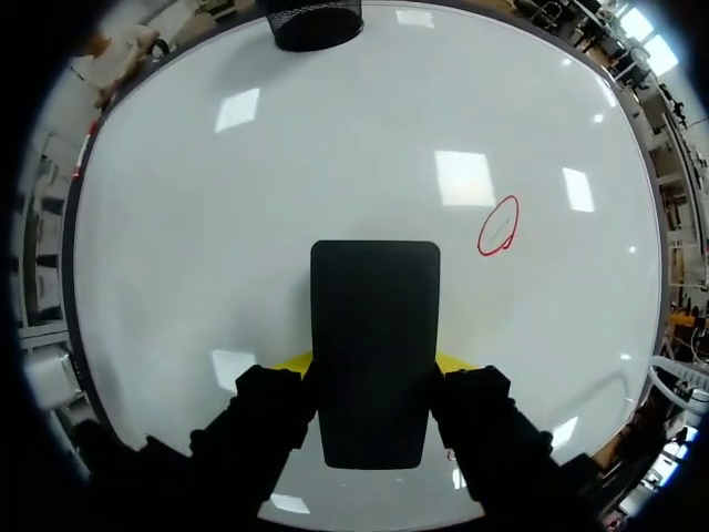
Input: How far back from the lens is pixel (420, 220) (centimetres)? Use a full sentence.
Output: Relative to the camera, pixel (420, 220) sits at a depth of 12.5cm.
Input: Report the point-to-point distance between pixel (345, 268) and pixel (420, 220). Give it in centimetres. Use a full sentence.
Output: The 3D distance between pixel (345, 268) and pixel (420, 220) comes to 6.1cm.
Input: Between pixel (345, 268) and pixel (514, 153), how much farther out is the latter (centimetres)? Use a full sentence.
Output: Along the optical axis, pixel (514, 153) is offset behind pixel (345, 268) by 4.0cm.
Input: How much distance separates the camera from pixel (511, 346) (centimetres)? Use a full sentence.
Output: The depth of pixel (511, 346) is 12.4cm.
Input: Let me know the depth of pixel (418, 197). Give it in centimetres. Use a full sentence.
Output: The distance from the camera to pixel (418, 197) is 12.5cm.
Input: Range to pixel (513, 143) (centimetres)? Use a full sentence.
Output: Relative to the camera, pixel (513, 143) sits at a depth of 12.5cm.
